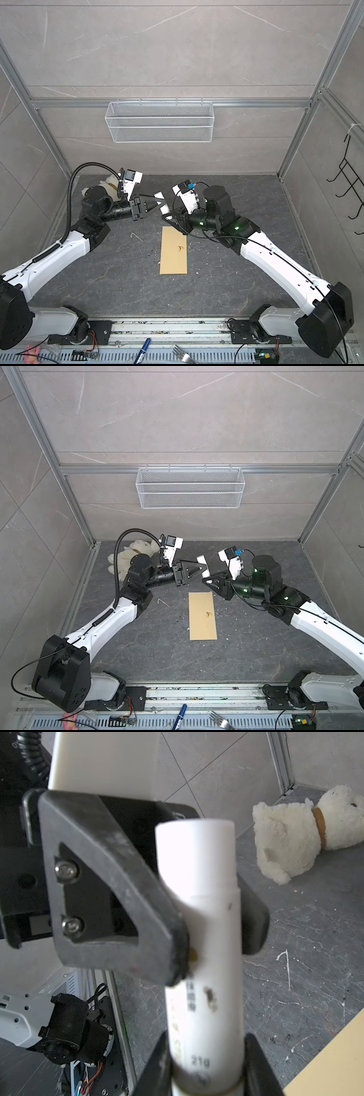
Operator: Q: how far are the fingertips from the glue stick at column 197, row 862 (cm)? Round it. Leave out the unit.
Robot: 7
